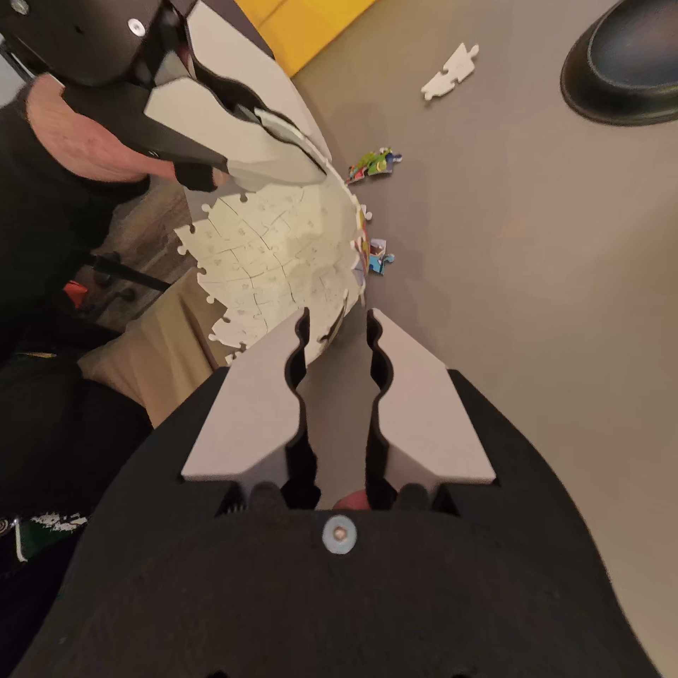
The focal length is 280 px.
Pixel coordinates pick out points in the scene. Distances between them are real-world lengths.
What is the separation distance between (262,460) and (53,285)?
0.363 meters

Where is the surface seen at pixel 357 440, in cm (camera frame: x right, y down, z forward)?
(1.3, 6.9, 19.3)

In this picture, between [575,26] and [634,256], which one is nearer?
[634,256]

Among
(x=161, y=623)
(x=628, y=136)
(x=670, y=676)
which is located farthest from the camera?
(x=628, y=136)

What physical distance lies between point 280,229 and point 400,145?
118 mm

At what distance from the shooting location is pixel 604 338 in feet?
0.482

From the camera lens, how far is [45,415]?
227mm

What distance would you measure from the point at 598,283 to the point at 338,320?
0.141 metres

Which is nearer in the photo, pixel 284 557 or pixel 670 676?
pixel 284 557

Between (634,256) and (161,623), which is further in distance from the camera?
(634,256)

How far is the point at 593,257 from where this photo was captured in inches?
6.12

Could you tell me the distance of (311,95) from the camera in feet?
0.926

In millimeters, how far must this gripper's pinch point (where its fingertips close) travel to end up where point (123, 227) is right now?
2347

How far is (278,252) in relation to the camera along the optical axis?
213 millimetres

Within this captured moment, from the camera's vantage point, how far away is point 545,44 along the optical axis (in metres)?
0.190

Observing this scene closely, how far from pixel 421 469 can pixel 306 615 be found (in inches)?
1.37

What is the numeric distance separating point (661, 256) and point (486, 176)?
0.341ft

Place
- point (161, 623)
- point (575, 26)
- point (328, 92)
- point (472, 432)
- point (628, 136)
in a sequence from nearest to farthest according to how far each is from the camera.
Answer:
1. point (161, 623)
2. point (472, 432)
3. point (628, 136)
4. point (575, 26)
5. point (328, 92)

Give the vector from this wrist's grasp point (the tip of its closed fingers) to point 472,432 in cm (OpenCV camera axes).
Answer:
(3.4, 3.9, -8.0)

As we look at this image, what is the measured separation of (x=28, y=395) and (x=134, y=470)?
0.885 ft

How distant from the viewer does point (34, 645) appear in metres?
0.041

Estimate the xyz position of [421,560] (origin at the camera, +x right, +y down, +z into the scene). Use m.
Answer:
(0.014, 0.036, 0.047)

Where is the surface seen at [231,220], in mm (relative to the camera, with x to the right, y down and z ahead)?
(-77, -85, 204)

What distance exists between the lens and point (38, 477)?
194mm

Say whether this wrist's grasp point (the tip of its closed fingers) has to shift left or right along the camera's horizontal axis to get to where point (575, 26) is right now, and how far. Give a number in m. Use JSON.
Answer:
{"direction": "right", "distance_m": 0.152}

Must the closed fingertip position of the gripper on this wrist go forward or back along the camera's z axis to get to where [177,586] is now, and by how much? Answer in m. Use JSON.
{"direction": "back", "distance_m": 0.109}

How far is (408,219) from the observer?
21.0 centimetres
